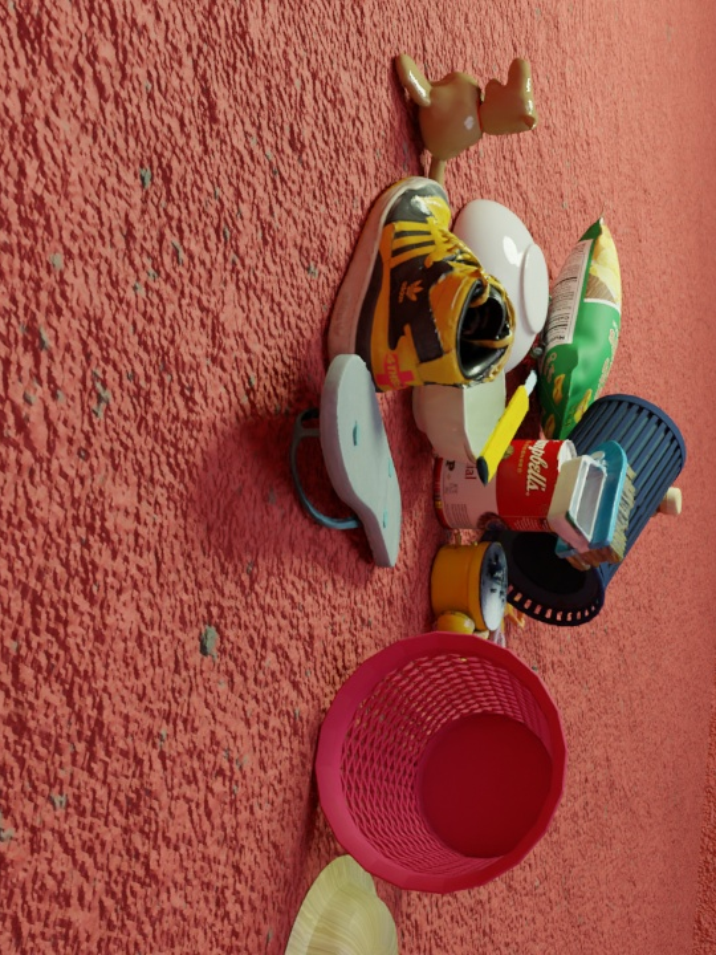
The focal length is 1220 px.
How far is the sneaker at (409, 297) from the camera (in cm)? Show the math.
Edge pixels: (418, 176), (418, 386)
Actual size parallel to the image plane ≈ 16.5 cm
Size in pixels = 386 − 176 = 210 px
Depth = focal length × actual size ÷ size in pixels = 1220 × 16.5 ÷ 210 = 95.9 cm
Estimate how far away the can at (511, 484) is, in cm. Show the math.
Edge pixels: (436, 478), (556, 483)
Actual size parallel to the image plane ≈ 11.3 cm
Size in pixels = √((556 − 436)² + (483 − 478)²) = 120 px
Depth = focal length × actual size ÷ size in pixels = 1220 × 11.3 ÷ 120 = 114.9 cm
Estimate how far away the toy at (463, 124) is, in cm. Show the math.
Edge pixels: (399, 82), (531, 82)
Actual size parallel to the image plane ≈ 11.5 cm
Size in pixels = 531 − 399 = 132 px
Depth = focal length × actual size ÷ size in pixels = 1220 × 11.5 ÷ 132 = 106.3 cm
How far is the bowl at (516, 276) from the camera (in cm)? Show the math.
Edge pixels: (471, 200), (526, 356)
Actual size parallel to the image plane ≈ 16.3 cm
Size in pixels = √((526 − 471)² + (356 − 200)²) = 165 px
Depth = focal length × actual size ÷ size in pixels = 1220 × 16.3 ÷ 165 = 120.5 cm
